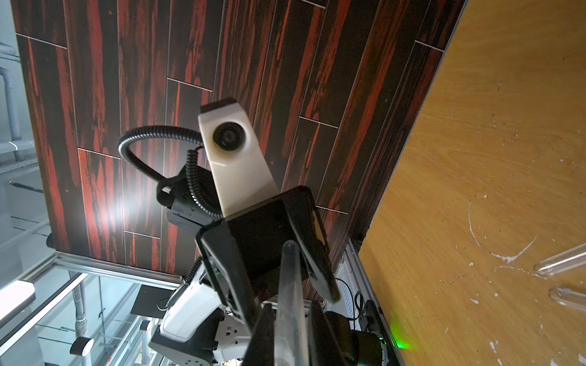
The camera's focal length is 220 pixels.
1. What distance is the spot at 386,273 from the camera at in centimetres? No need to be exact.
52 cm
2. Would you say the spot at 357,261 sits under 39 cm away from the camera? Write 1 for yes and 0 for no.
0
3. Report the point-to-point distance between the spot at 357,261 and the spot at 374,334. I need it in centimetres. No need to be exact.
21 cm
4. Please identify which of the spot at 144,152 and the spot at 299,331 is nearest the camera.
the spot at 299,331
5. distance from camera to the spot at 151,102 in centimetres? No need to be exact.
58 cm
